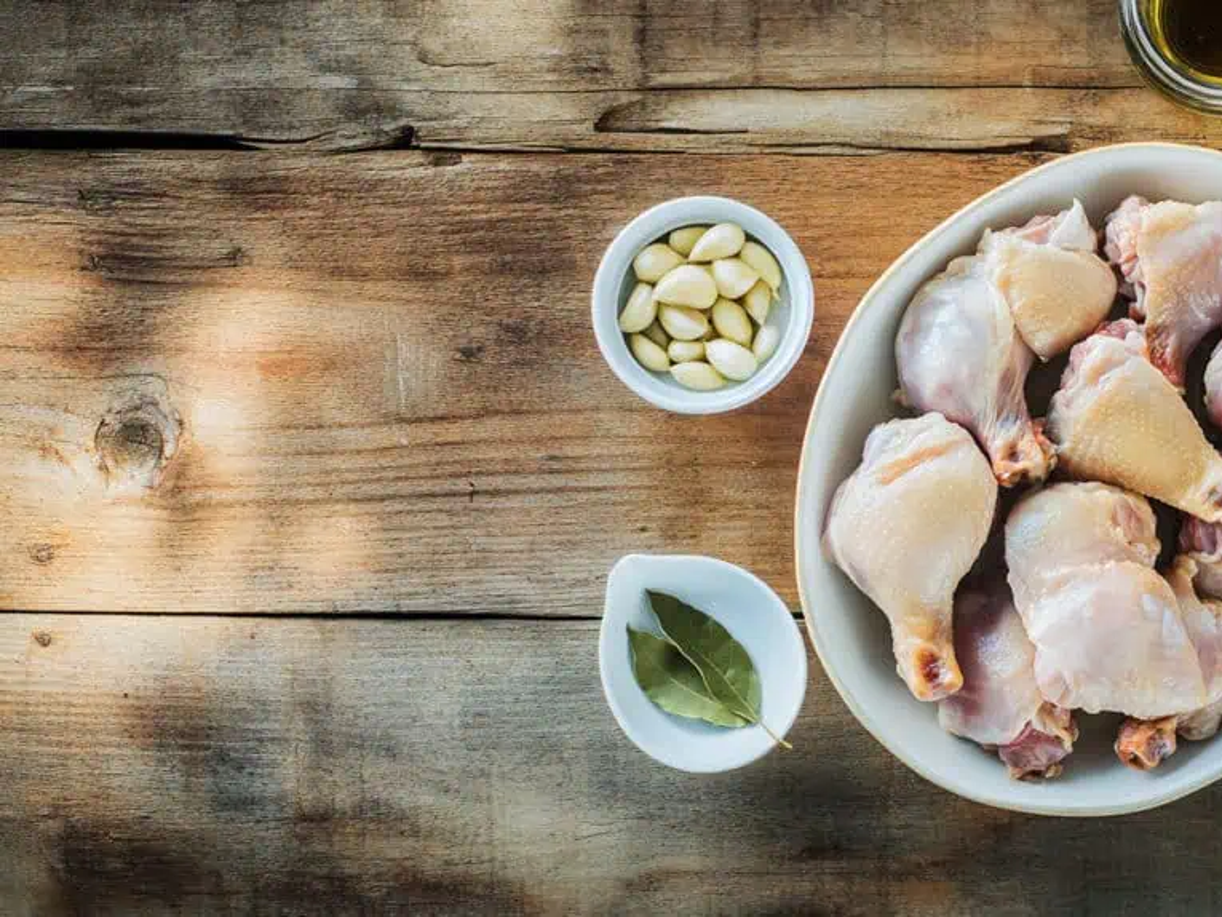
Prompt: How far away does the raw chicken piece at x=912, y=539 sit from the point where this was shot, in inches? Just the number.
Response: 25

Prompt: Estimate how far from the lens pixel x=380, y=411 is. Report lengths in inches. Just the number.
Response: 30

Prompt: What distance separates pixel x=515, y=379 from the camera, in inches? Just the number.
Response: 29

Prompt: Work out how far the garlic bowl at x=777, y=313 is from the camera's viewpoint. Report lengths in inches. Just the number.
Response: 28

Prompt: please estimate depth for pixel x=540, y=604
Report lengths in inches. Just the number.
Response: 30

